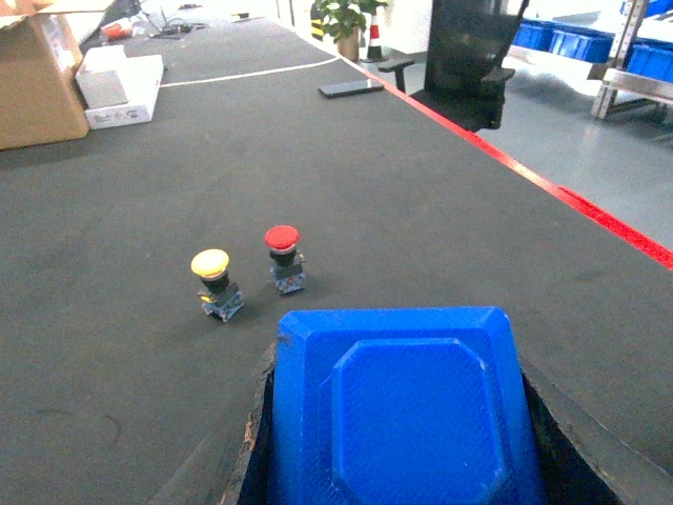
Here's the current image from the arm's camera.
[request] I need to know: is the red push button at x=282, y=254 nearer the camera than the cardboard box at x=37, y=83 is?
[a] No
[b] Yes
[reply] b
